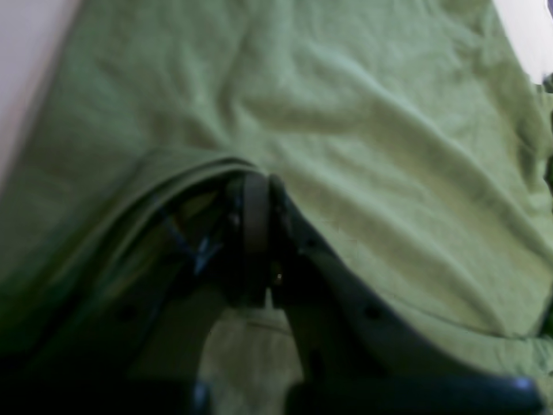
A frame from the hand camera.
Operator: Depth comparison between the surface at (x=351, y=53) and the surface at (x=89, y=22): which is farther?
Robot: surface at (x=351, y=53)
Operator: The surface at (x=55, y=143) — depth? I need it in meters. Just the number.
Robot: 0.086
Operator: What's the straight distance from the surface at (x=140, y=90) over to the surface at (x=120, y=79)? I need it in meters. Just the number.
Robot: 0.007
Operator: How far into the scene is the surface at (x=120, y=79), counting from the camera? I need it in meters. Just the number.
Robot: 0.097
Operator: Distance from camera to the surface at (x=140, y=90) minus distance to the surface at (x=413, y=362): what is it? I need it in meters. Just the number.
Robot: 0.045
Operator: What's the depth to the surface at (x=155, y=191)? I need it in meters. Just the number.
Robot: 0.098
